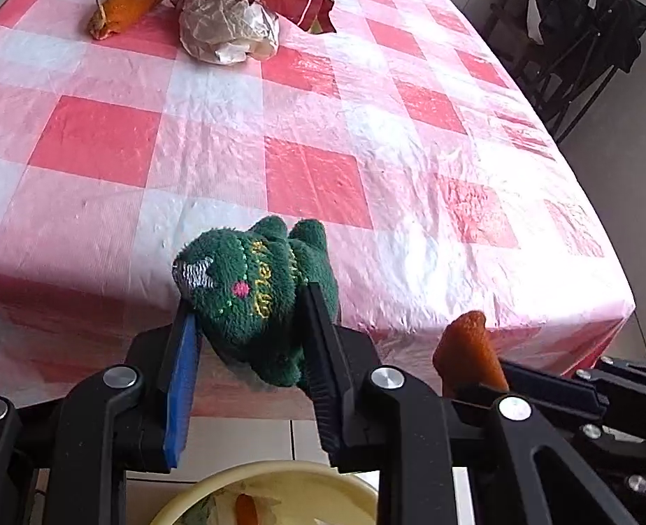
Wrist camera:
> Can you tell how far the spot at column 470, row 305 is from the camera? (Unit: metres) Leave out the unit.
0.215
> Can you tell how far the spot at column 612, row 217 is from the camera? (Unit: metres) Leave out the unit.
1.267
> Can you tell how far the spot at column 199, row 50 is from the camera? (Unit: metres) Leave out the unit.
0.234
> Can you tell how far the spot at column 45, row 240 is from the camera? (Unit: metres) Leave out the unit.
0.140
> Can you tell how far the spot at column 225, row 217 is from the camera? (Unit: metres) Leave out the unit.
0.183
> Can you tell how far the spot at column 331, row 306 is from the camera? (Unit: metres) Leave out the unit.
0.126
